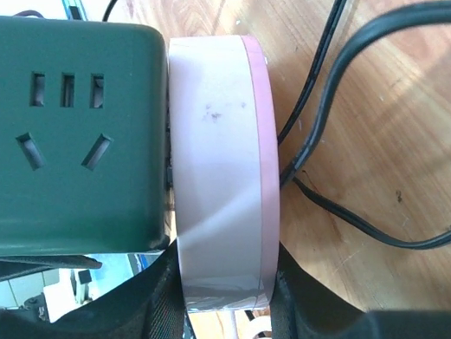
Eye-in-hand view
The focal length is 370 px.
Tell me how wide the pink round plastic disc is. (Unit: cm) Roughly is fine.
3 centimeters
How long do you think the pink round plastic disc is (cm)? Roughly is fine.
8 centimeters
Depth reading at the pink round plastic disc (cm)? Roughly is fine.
9 centimeters
